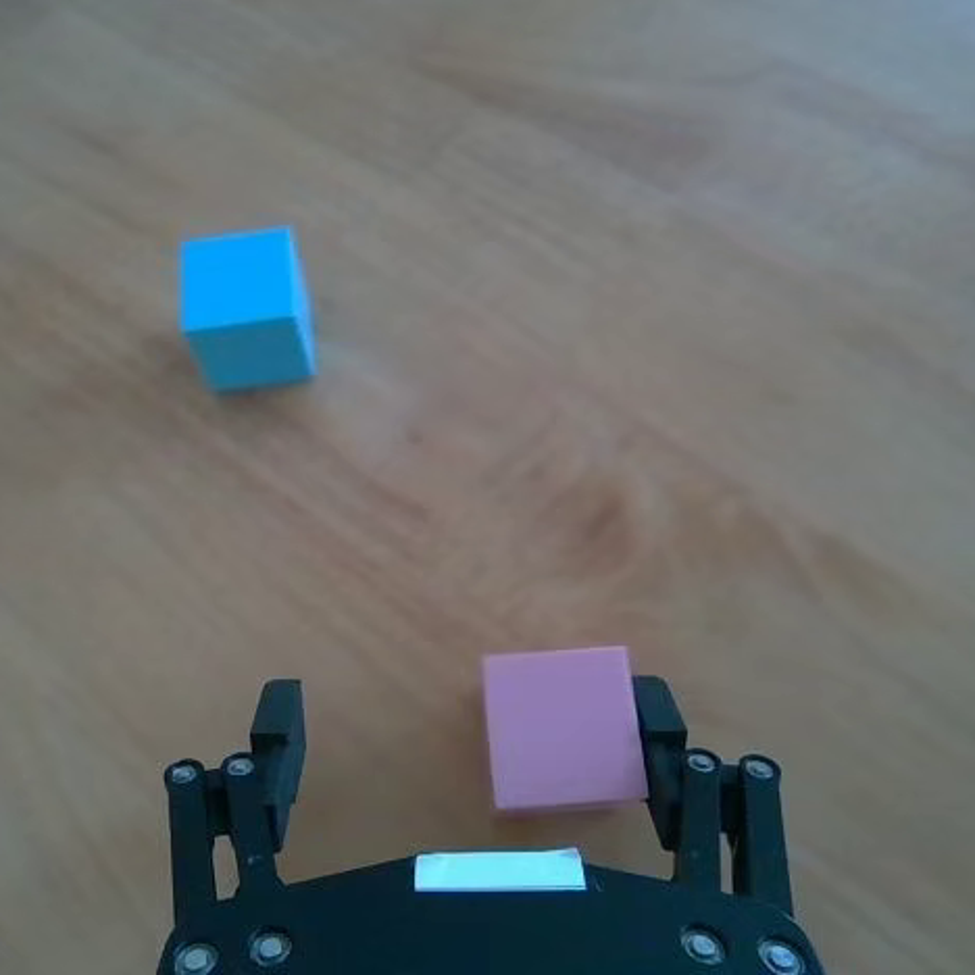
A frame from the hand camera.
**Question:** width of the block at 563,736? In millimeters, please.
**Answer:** 30 mm wide.

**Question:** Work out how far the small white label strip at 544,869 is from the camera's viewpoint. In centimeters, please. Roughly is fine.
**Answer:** The small white label strip at 544,869 sits about 11 cm away.

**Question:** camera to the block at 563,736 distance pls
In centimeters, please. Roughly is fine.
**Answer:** It's roughly 16 cm from the lens.

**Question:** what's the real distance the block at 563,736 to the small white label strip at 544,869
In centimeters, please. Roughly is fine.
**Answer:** I get 6 cm.

